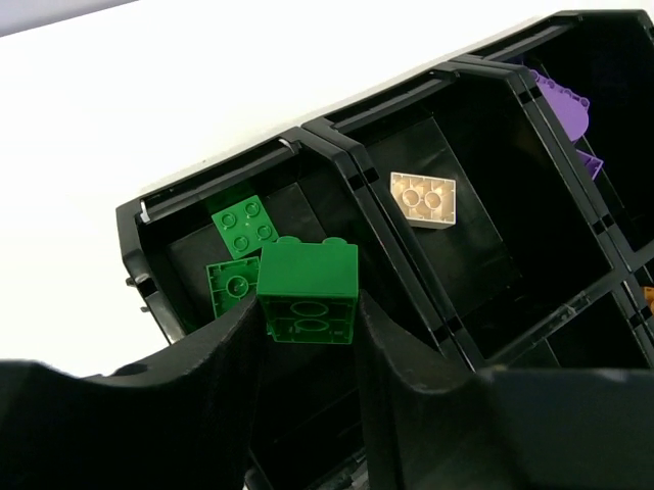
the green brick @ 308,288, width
3.3 centimeters
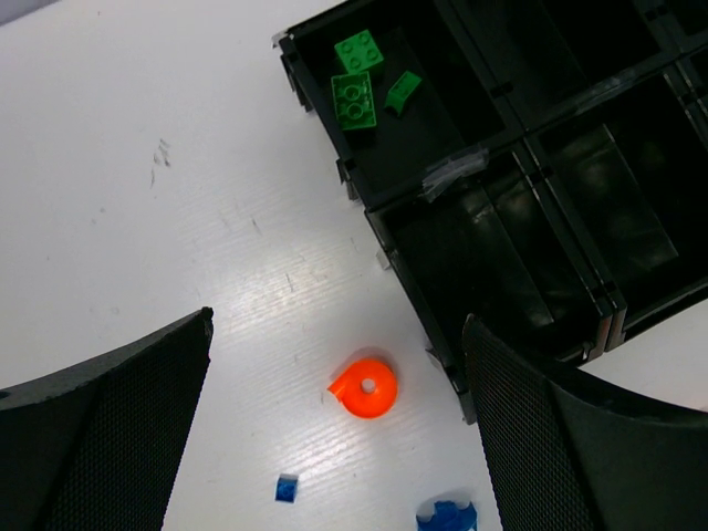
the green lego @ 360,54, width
3.1 centimeters
